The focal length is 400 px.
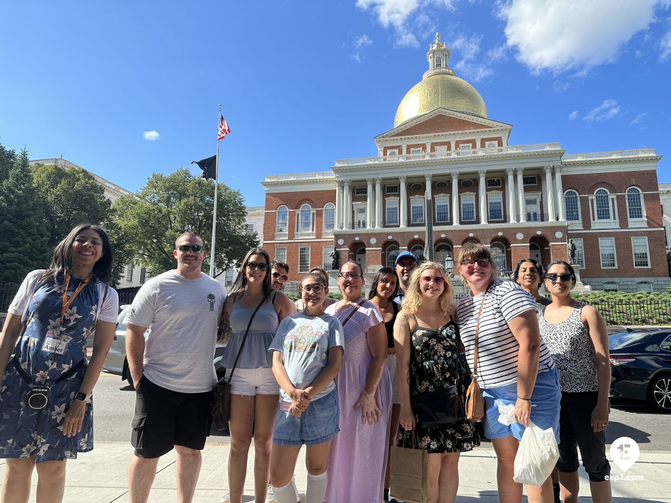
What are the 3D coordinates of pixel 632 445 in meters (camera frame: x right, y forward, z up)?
(3.43, 4.64, -2.24)

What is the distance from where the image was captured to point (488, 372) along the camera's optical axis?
3.01 m

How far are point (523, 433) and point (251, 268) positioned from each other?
2.47 m

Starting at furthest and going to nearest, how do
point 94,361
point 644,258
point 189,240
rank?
point 644,258 → point 189,240 → point 94,361

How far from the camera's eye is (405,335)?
3178 mm

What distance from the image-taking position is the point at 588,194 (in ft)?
130

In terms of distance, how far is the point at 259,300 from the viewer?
3641 mm

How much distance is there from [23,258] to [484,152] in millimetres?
38324

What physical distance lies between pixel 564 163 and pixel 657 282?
537 inches

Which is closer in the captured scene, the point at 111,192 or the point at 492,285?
the point at 492,285

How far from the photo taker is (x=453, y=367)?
10.3ft

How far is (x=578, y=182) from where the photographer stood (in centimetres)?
3991

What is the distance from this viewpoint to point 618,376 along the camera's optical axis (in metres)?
7.30

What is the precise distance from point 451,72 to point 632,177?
24435mm

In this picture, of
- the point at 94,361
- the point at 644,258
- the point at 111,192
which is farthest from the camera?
the point at 111,192

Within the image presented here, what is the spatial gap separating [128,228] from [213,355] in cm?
3704

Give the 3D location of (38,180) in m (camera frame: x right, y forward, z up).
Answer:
(-27.05, 36.62, 6.47)

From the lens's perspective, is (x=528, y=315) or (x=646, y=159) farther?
(x=646, y=159)

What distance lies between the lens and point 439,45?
53688mm

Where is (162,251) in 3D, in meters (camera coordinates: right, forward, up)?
(-16.07, 37.44, 0.03)

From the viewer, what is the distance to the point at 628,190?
38.8 meters

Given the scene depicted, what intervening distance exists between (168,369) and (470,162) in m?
40.4

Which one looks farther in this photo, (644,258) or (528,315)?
(644,258)
